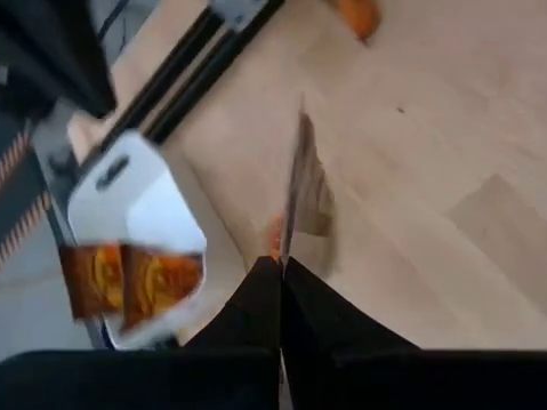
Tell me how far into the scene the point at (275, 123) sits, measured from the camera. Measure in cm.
39.4 cm
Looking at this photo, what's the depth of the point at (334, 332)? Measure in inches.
2.5 in
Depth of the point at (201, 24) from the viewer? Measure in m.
0.438 m
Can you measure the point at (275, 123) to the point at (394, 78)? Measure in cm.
12.2 cm
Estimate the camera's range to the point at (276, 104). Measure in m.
0.396 m
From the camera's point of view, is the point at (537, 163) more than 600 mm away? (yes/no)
no
